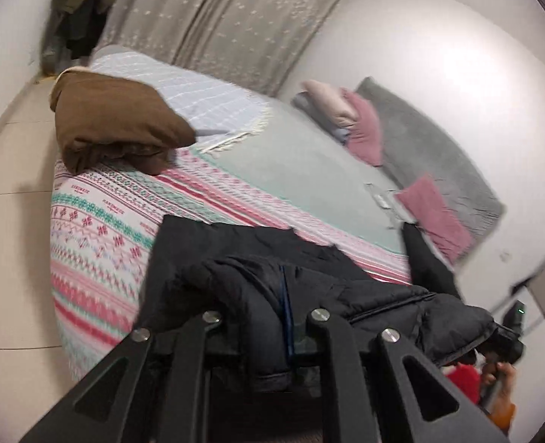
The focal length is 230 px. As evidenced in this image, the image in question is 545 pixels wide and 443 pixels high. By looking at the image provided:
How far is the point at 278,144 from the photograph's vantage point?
0.814 m

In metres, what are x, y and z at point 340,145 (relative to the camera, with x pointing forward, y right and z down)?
(1.559, 0.488, -0.545)

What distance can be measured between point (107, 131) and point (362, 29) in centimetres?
269.9

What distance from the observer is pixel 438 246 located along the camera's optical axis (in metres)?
1.291

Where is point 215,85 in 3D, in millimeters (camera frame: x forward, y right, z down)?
(960, -270, -655)

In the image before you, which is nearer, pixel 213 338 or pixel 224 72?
pixel 213 338

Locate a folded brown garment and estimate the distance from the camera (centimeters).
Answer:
(115,126), 27.5 centimeters

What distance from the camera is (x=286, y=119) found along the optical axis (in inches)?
47.39

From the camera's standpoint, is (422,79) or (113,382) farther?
(422,79)

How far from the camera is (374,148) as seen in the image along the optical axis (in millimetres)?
1623

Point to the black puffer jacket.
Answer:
(311, 278)

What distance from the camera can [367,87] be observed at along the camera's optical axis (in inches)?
70.19

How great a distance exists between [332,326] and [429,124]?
6.895ft

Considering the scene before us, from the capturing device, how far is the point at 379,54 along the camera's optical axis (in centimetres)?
167.9

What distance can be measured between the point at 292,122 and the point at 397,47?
163.7 cm

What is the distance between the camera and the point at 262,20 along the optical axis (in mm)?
1601

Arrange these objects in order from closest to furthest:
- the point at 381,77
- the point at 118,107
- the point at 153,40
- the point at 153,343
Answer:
1. the point at 153,343
2. the point at 118,107
3. the point at 153,40
4. the point at 381,77

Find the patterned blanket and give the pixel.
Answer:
(96, 240)

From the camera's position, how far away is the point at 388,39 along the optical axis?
1.575m

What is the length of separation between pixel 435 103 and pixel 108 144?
224.4 cm
